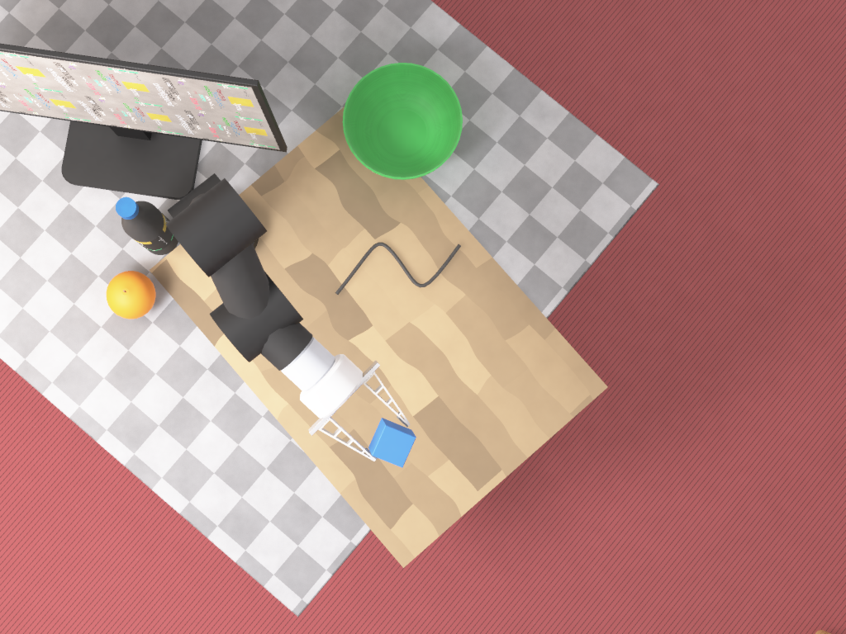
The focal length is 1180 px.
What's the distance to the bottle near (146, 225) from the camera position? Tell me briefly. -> About 5.8 feet.
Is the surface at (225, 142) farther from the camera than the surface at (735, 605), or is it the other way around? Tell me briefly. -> The more distant is the surface at (735, 605).
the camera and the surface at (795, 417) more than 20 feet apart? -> Nope.
